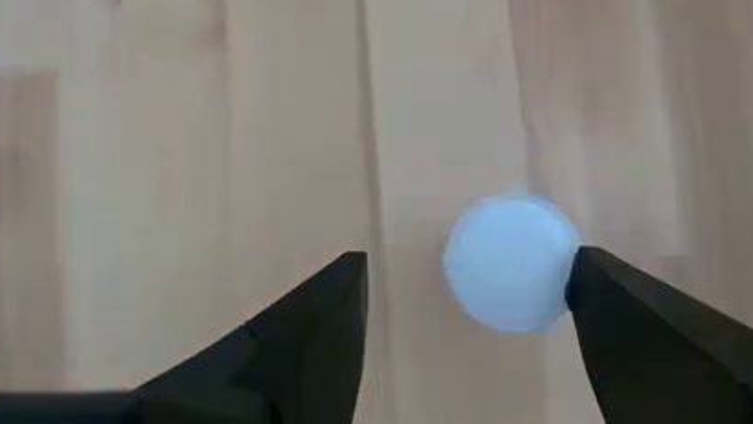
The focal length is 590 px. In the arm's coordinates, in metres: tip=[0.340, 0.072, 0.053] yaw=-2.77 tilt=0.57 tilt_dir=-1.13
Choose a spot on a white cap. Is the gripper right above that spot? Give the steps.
White cap: pixel (513, 242)
Going straight down, the gripper lands at: (476, 275)
Gap right in the picture ≈ 0.007 m
Gap up in the picture ≈ 0.006 m
Picture right, in the arm's axes = (cos(yaw), sin(yaw)) = (cos(-2.77), sin(-2.77)) = (-0.932, -0.363)
Picture up, in the arm's axes = (-sin(yaw), cos(yaw)) = (0.363, -0.932)
Move = gap right * picture right + gap up * picture up = 0.007 * (-0.932, -0.363) + 0.006 * (0.363, -0.932) = (-0.004, -0.008) m
New position = tip + move = (0.340, 0.072) + (-0.004, -0.008) = (0.336, 0.064) m
Length of the move = sqrt((-0.004)^2 + (-0.008)^2) = 0.009 m
Lined up (within 0.02 m)? 0.009 < 0.02, so yes
